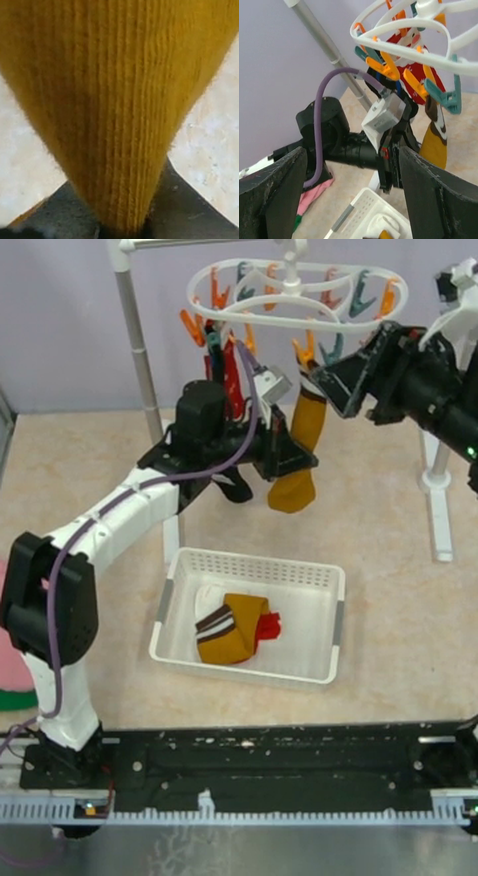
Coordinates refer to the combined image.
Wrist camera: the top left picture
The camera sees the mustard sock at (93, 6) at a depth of 5.6 centimetres.
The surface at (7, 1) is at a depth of 5.6 centimetres.
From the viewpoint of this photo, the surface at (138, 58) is 6.2 centimetres away.
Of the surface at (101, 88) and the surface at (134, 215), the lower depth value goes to the surface at (101, 88).
